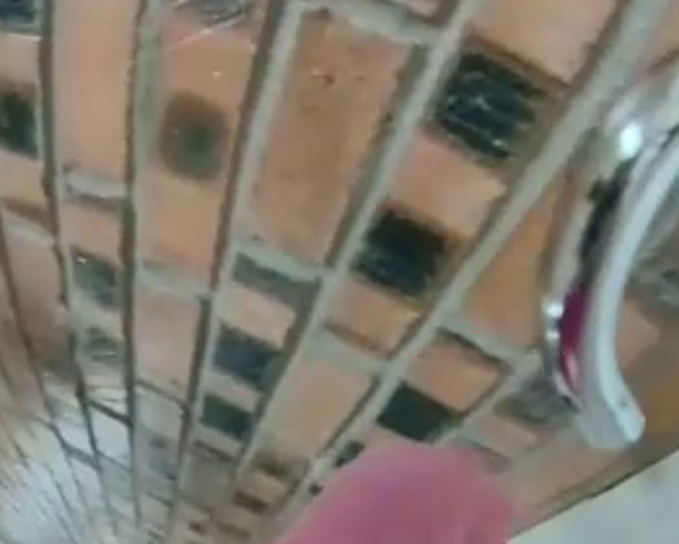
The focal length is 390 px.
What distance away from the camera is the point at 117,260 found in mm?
240

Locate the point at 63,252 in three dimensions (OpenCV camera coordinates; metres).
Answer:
(-0.192, -0.026, 0.245)

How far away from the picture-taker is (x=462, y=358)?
0.227m

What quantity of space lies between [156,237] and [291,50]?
127mm

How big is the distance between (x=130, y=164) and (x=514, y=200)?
19.3cm

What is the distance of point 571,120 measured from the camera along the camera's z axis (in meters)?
0.162

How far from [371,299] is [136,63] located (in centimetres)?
17.0

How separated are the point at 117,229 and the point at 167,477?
32.2 centimetres

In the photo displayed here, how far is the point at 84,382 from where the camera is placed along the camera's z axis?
321 millimetres

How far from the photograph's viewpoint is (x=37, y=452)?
458 millimetres

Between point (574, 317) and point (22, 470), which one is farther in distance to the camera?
point (22, 470)

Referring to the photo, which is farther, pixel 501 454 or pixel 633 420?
pixel 501 454

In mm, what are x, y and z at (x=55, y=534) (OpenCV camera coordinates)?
(-869, 748, 805)

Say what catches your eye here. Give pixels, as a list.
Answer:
- faucet (633,185)

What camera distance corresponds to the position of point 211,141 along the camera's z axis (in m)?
0.195

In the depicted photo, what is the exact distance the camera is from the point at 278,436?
299 mm

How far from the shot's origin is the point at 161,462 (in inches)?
14.52

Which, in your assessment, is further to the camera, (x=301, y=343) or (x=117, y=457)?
(x=117, y=457)
